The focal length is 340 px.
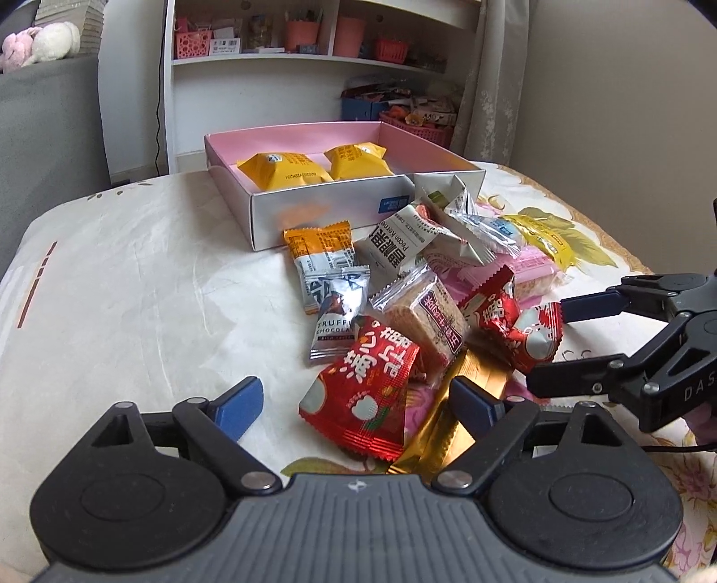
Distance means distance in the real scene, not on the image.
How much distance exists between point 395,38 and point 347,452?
138.2 centimetres

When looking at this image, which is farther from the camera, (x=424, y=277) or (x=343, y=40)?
(x=343, y=40)

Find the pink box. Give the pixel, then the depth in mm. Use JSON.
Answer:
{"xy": [313, 206], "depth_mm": 239}

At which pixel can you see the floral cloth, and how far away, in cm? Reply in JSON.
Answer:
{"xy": [134, 278], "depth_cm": 19.8}

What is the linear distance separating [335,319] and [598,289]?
0.900ft

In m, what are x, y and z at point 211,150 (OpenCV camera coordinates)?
(-0.148, -0.159, 0.294)

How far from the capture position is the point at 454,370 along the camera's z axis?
17.0 cm

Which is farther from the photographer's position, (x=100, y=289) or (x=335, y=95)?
(x=335, y=95)

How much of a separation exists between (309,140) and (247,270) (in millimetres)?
258

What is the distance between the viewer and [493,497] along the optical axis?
51mm

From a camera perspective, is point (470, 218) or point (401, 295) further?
point (470, 218)

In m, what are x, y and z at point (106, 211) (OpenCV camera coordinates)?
(-0.248, -0.093, 0.256)

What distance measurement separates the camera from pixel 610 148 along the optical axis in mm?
659

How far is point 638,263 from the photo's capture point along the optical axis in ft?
1.171

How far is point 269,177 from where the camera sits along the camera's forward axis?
245mm

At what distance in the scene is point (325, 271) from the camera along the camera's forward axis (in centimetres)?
20.8

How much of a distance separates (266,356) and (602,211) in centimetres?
101.1

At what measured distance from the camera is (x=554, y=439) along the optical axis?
0.076 meters

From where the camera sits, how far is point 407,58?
946 millimetres
